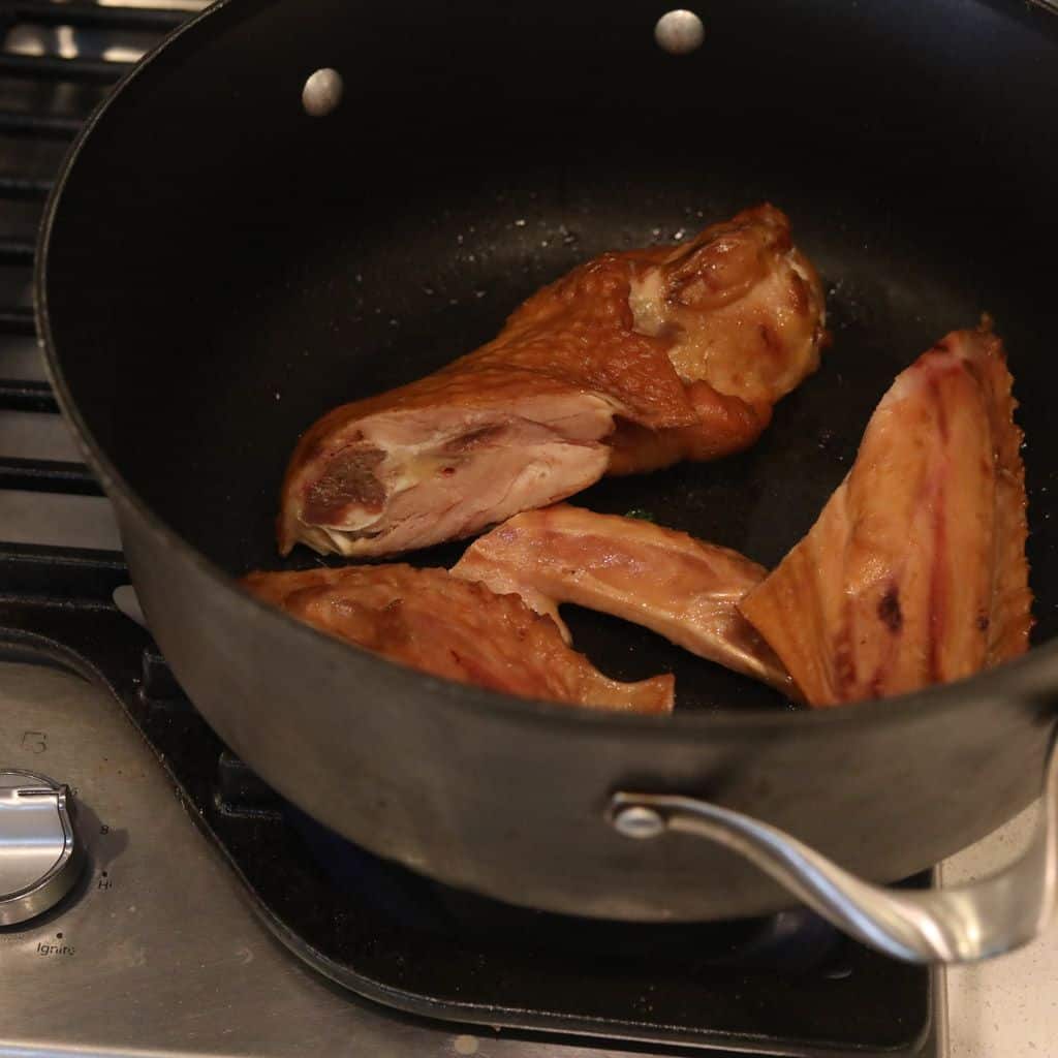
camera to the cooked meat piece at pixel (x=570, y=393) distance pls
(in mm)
505 mm.

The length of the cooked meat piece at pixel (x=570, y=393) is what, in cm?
15.5 cm.

